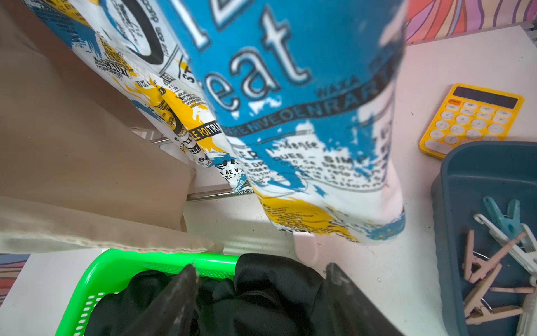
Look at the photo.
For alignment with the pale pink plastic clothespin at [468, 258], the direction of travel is right.
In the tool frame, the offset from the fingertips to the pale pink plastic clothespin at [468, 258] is 259 mm right, 110 mm down and 101 mm forward.
